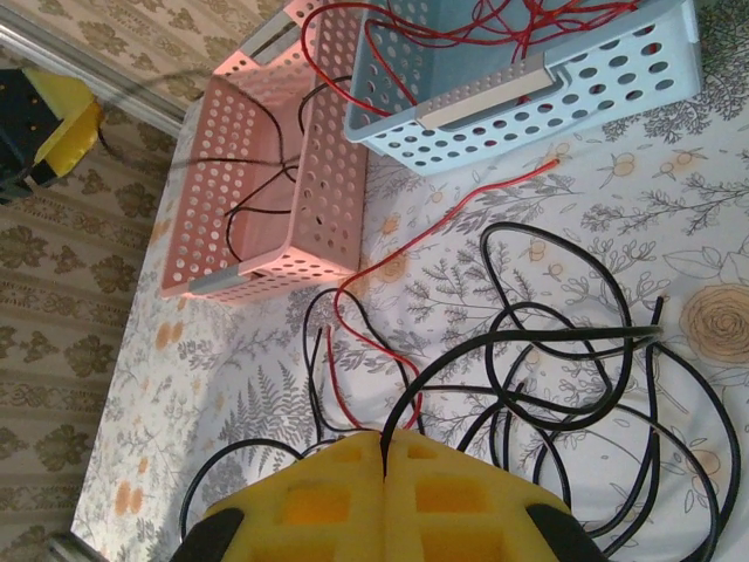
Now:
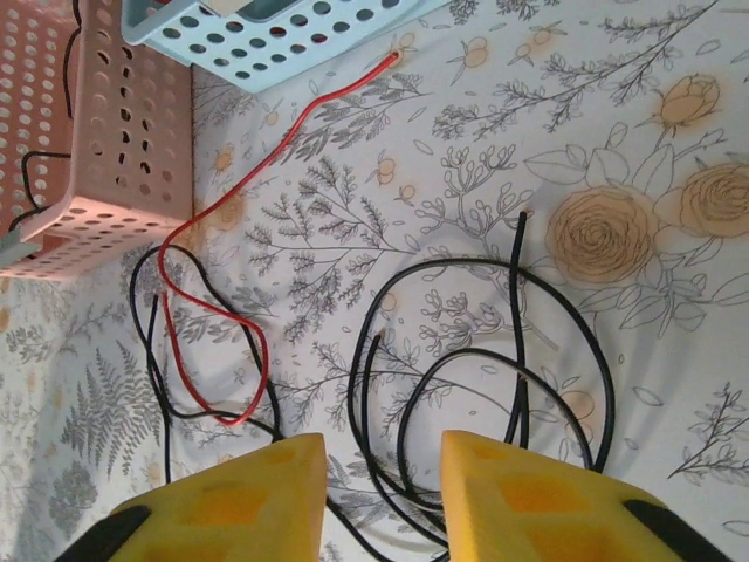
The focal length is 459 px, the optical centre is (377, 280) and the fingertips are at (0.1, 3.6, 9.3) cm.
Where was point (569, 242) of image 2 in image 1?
[701, 326]
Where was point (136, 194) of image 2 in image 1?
[325, 247]
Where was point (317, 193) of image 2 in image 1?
[474, 261]
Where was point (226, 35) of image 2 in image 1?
[419, 138]
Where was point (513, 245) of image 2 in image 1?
[650, 322]
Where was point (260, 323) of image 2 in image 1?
[413, 361]
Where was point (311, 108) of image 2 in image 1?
[475, 194]
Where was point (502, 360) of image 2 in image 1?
[637, 415]
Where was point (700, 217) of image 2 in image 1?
out of view
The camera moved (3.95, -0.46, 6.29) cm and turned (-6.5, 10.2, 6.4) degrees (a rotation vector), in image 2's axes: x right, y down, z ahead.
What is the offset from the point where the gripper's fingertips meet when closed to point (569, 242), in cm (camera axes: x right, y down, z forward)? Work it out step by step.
Match in image 1: (701, 326)
Lens distortion: small, but the parallax is too slight for a reliable depth
Depth by eye ≈ 18.1 cm
Right of the camera = (x − centre x) × depth ÷ focal length = (569 − 377) × 18.1 ÷ 459 = 7.6 cm
Down from the camera = (y − centre y) × depth ÷ focal length = (242 − 280) × 18.1 ÷ 459 = -1.5 cm
Offset = (right, down, depth) − fingertips = (7.6, -1.5, 18.1) − (0.1, 3.6, 9.3) = (7.5, -5.1, 8.8) cm
Is that point where the fingertips would close? no
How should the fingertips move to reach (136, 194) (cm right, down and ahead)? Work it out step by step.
Match in image 1: (325, 247)
Lens distortion: small
With the camera's turn undone = (325, 247) rotated by (6.5, -10.2, -6.4) degrees = (232, 203)
Disparity in x = 232 − 136 = 96 px
Pixels from centre = 232 − 377 = -145 px
Depth = (focal length × move right − pixels from centre × move ahead) ÷ disparity = (459 × 3.95 − (-145) × 6.29) ÷ 96 = (1813.05 − (-912.05)) ÷ 96 = 2725.1 ÷ 96 = 28.4 cm
Right of the camera ≈ -15.2 cm
Down from the camera ≈ -5.3 cm
Offset = (right, down, depth) − fingertips = (-15.2, -5.3, 28.4) − (0.1, 3.6, 9.3) = (-15.3, -8.9, 19.1) cm
Is that point where the fingertips would close? no
